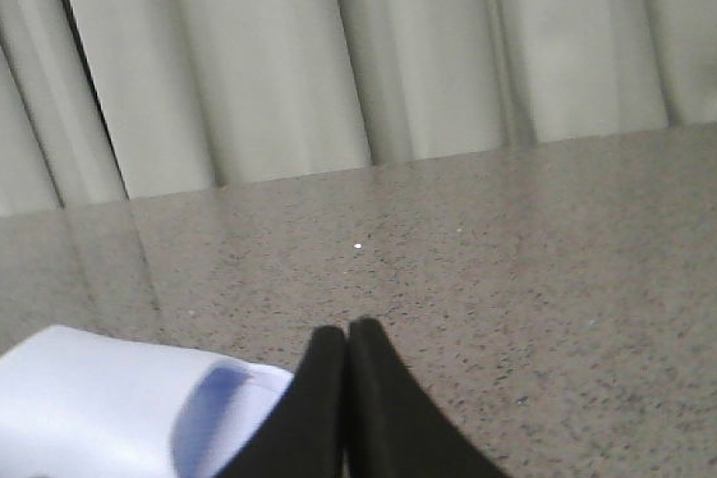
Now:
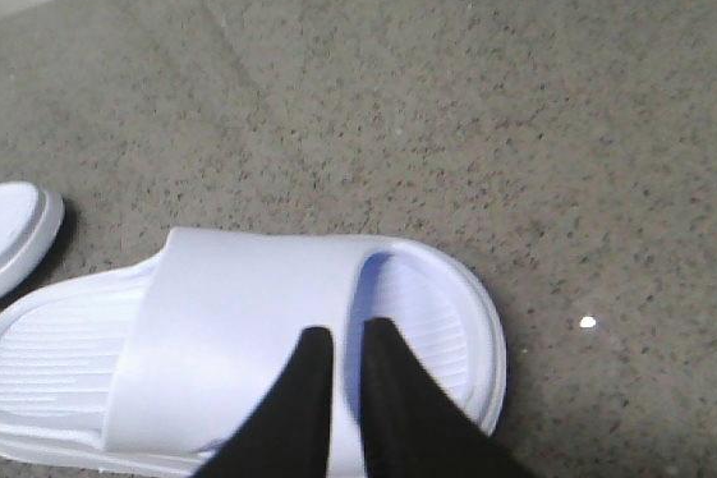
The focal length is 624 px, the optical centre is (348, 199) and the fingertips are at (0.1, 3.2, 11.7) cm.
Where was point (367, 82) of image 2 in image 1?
[267, 285]
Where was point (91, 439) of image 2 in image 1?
out of view
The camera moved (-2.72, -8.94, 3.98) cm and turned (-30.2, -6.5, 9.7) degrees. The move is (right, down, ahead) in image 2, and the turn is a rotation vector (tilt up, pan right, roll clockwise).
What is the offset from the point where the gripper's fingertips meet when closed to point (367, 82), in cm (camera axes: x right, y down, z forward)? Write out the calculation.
Same point in image 1: (267, 285)
Lens distortion: small
Corrected for the turn = (267, 285) rotated by (30.2, 6.5, -9.7) degrees = (324, -48)
Disparity in y = -48 - 82 = -130 px
Pixels from centre = -48 - 199 = -247 px
Depth = (focal length * move down - pixels from centre * move ahead) / disparity = (624 * (-8.94) - (-247) * 3.98) / (-130) = (-5578.56 - (-983.06)) / (-130) = -4595.5 / (-130) = 35.4 cm
Right of the camera = (x - centre x) * depth / focal length = (367 - 348) * 35.4 / 624 = 1.1 cm
Down from the camera = (y - centre y) * depth / focal length = (82 - 199) * 35.4 / 624 = -6.6 cm
Offset = (right, down, depth) - fingertips = (1.1, -6.6, 35.4) - (0.1, 3.2, 11.7) = (1.0, -9.8, 23.7) cm
Is that point where the fingertips would close? no
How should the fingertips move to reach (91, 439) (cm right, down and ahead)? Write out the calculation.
Same point in image 1: out of view, so can't triangulate
Depth by eye: about 23.3 cm
Right of the camera = (x - centre x) * depth / focal length = (91 - 348) * 23.3 / 624 = -9.6 cm
Down from the camera = (y - centre y) * depth / focal length = (439 - 199) * 23.3 / 624 = 9.0 cm
Offset = (right, down, depth) - fingertips = (-9.6, 9.0, 23.3) - (0.1, 3.2, 11.7) = (-9.7, 5.8, 11.6) cm
Is that point where the fingertips would close? no
